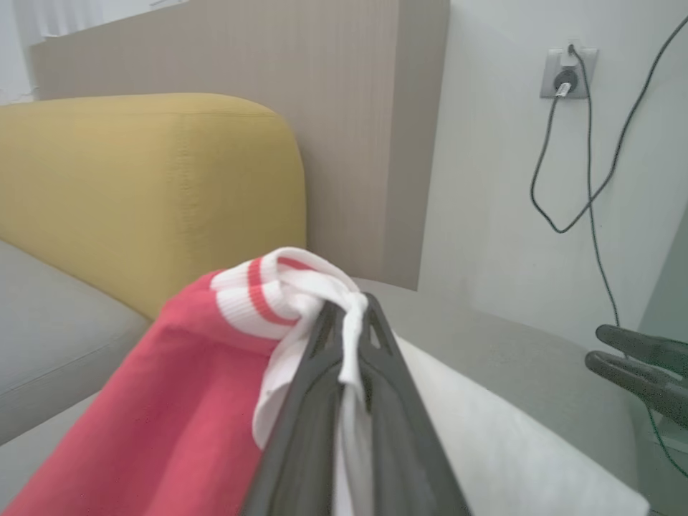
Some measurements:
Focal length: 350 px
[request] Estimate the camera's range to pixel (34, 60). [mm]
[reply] 1196
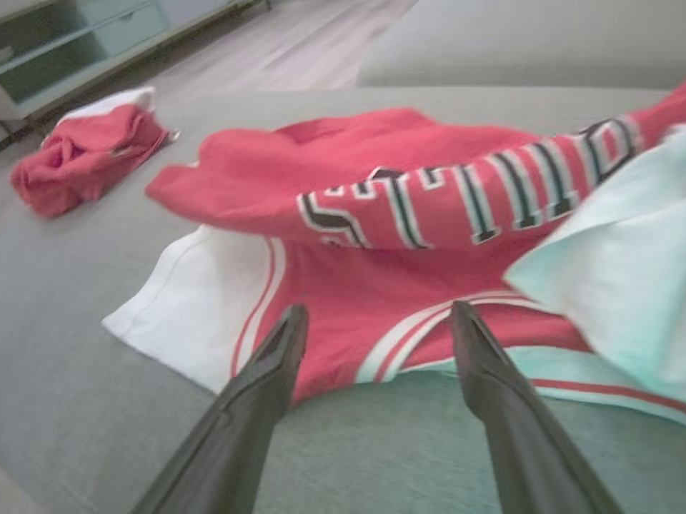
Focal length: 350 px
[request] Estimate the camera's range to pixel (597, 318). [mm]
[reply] 129
